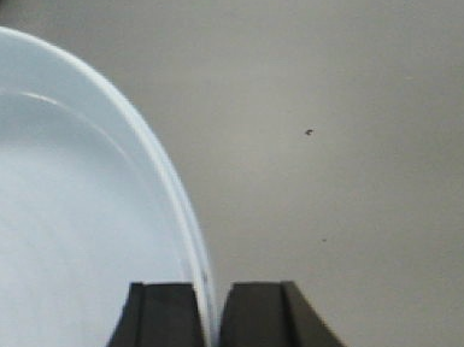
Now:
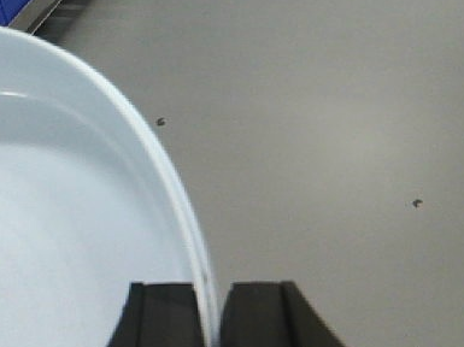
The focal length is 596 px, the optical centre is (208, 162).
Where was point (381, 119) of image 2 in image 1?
[282, 68]
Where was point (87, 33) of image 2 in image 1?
out of view
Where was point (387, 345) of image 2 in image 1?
[319, 236]
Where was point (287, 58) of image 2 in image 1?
[191, 33]
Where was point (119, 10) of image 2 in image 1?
[24, 17]
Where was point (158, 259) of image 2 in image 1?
moved
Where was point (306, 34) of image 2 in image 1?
[204, 12]
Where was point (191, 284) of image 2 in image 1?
on the gripper
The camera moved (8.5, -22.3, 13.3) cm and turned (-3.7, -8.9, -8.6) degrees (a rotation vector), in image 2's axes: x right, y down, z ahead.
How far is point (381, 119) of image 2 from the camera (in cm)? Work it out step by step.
In image 1: (282, 68)
Lens distortion: small
With the camera's turn undone = (282, 68) rotated by (3.7, 8.9, 8.6) degrees = (397, 44)
Disparity in y = 44 - 119 = -75 px
Pixels from centre = 44 - 162 = -118 px
Depth = (focal length * move down - pixels from centre * move ahead) / disparity = (596 * (-22.3) - (-118) * 13.3) / (-75) = (-13290.8 - (-1569.4)) / (-75) = -11721.4 / (-75) = 156.3 cm
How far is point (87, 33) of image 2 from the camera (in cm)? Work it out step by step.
In image 1: out of view, so can't triangulate
Estimated depth ~ 218.6 cm
